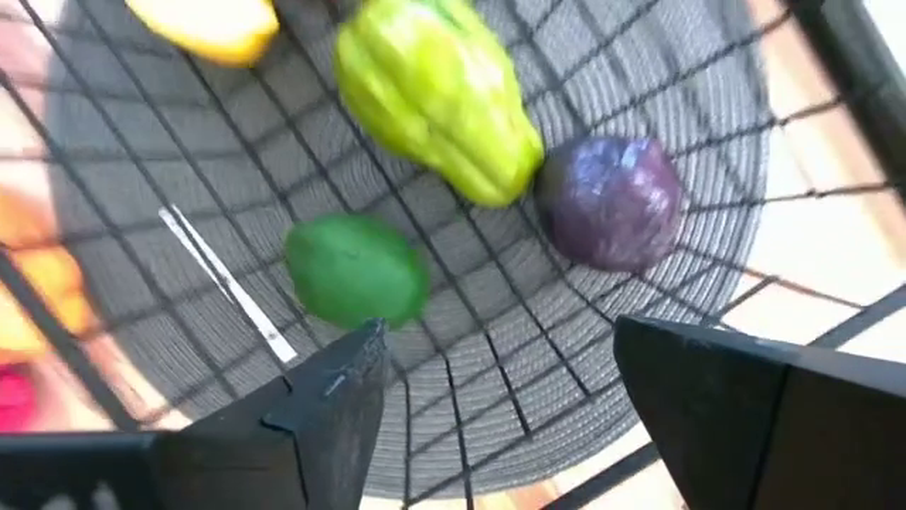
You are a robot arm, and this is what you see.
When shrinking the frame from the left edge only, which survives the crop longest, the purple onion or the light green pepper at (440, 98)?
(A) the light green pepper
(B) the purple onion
(B)
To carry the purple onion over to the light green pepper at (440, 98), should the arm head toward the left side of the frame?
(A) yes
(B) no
(A)
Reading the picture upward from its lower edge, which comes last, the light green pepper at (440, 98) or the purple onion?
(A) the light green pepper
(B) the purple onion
(A)
